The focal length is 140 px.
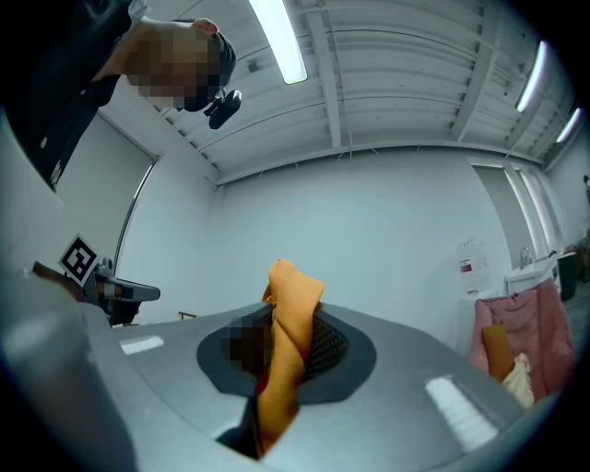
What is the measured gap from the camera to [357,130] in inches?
53.78

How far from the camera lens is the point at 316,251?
4.436 ft

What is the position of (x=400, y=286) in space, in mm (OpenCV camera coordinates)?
(933, 455, 1016)

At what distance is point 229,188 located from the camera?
205.9cm

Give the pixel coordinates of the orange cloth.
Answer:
(291,343)

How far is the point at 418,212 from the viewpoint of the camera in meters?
1.142

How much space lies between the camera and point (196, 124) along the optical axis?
1191 millimetres

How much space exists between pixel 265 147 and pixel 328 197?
3.478 ft

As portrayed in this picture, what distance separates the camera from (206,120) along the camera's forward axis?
1.169 m

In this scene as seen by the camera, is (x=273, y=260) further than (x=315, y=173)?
No

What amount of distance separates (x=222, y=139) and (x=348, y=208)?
1.743 m

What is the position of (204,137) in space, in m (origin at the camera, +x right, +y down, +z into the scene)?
(-1.153, -1.236, 1.377)

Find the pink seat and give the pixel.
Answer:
(526, 322)

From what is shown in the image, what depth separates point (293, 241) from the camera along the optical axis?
1.451m

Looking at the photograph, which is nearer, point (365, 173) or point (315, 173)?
point (365, 173)

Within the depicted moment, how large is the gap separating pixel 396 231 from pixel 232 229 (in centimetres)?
190.0

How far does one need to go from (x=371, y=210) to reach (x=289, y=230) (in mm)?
898

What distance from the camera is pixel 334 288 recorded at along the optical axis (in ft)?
3.925

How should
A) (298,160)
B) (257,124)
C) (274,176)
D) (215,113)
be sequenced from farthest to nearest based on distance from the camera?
1. (274,176)
2. (298,160)
3. (257,124)
4. (215,113)
